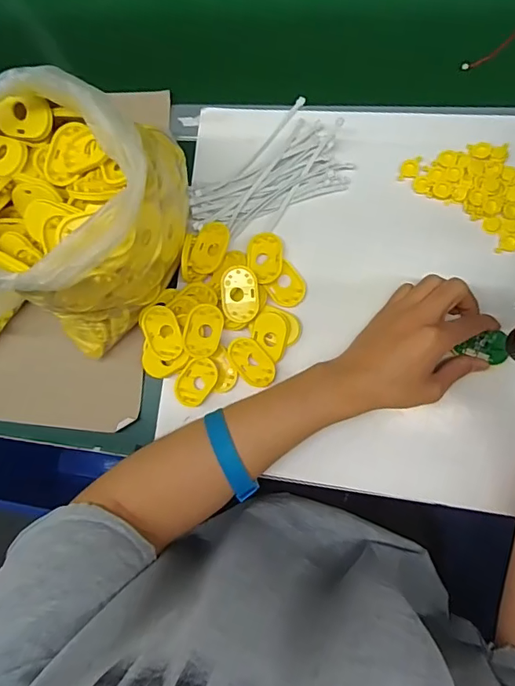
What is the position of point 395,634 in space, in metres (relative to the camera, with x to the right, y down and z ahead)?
(0.104, 0.219, 0.352)

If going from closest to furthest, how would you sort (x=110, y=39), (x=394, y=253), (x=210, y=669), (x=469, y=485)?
1. (x=210, y=669)
2. (x=469, y=485)
3. (x=394, y=253)
4. (x=110, y=39)

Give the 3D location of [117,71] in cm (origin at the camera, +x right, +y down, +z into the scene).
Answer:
(-32.6, -63.2, 108.9)

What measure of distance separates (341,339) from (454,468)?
0.17 m

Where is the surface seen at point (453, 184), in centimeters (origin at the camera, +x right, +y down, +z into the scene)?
(19.1, -15.5, 45.7)

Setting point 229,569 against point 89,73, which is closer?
point 229,569

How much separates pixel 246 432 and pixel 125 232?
196 millimetres

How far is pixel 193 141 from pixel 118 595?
1.469 ft

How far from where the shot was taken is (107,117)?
0.32 m

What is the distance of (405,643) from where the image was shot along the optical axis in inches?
13.58

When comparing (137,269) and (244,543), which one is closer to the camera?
(137,269)

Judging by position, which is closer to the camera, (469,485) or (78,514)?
(78,514)

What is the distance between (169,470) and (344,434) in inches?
6.88

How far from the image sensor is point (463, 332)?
406mm

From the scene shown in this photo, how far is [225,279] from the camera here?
18.29 inches

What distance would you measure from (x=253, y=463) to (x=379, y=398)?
0.13m

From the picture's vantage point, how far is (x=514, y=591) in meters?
0.40

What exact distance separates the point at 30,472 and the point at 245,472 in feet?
2.77

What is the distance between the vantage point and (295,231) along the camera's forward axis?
48.9 centimetres

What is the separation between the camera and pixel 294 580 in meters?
0.42

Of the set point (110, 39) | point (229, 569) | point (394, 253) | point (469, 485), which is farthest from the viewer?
point (110, 39)

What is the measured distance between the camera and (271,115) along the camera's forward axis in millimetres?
503

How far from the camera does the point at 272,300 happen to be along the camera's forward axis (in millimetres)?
480
